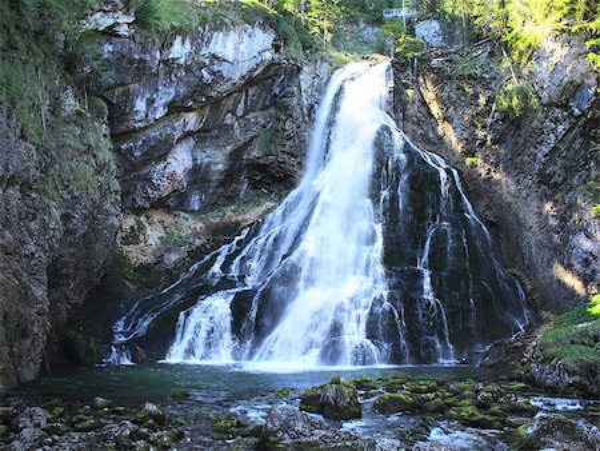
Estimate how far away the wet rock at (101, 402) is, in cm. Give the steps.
Endpoints: (92, 402), (110, 402)
Physical span ≈ 35.1 cm
Apparent span = 110 - 92 = 18 px
Focal length ≈ 530 px
Distance from the camera = focal length · physical span / apparent span = 530 · 35.1 / 18 = 1033.5 cm
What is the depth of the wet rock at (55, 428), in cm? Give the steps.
Endpoints: (44, 428), (67, 428)
Physical span ≈ 37.5 cm
Apparent span = 67 - 44 = 23 px
Distance from the camera = focal length · physical span / apparent span = 530 · 37.5 / 23 = 864.1 cm
